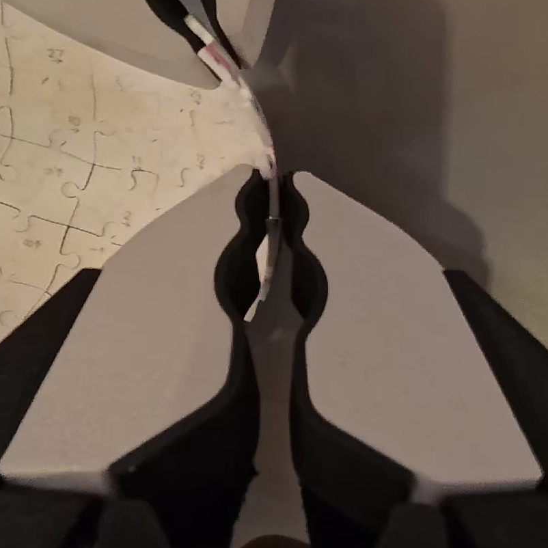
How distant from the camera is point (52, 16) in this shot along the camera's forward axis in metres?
0.10

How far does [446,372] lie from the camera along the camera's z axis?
0.08m

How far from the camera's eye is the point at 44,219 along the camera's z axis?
0.618ft

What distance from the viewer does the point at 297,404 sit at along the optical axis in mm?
75

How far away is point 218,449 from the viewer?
0.07 meters

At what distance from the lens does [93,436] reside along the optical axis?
7.0 centimetres

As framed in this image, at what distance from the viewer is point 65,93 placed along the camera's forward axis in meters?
0.17

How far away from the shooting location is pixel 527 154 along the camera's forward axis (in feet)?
0.52

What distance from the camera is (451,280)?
3.67 inches
